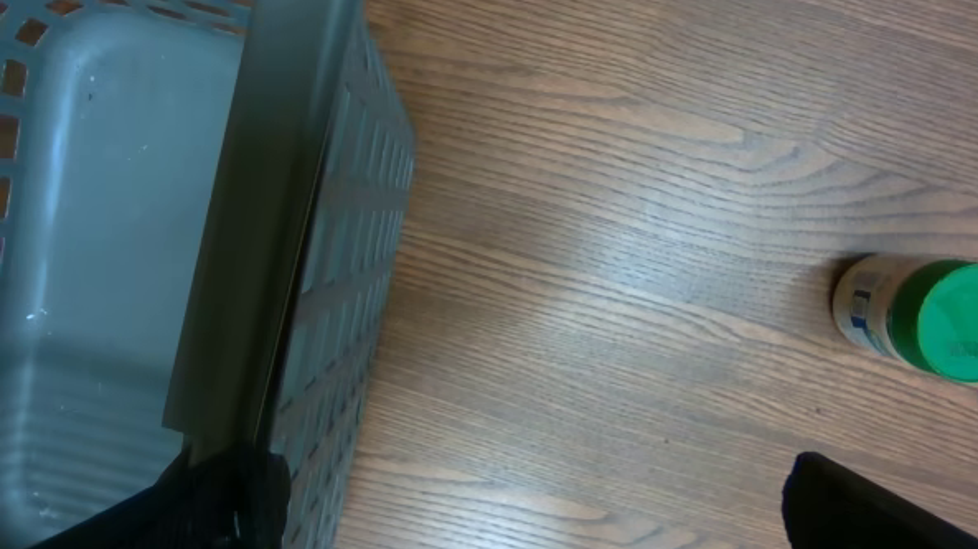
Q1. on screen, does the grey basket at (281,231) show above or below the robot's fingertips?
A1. In the image, the grey basket at (281,231) is above the robot's fingertips.

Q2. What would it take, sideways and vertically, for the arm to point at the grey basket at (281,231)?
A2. Move 4.6 cm left and 3.7 cm up to align with the grey basket.

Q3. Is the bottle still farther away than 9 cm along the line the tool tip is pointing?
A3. Yep.

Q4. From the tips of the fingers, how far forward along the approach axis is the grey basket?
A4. The grey basket: 2.4 cm.

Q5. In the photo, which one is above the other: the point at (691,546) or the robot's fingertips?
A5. In the photo, the robot's fingertips are above the point at (691,546).

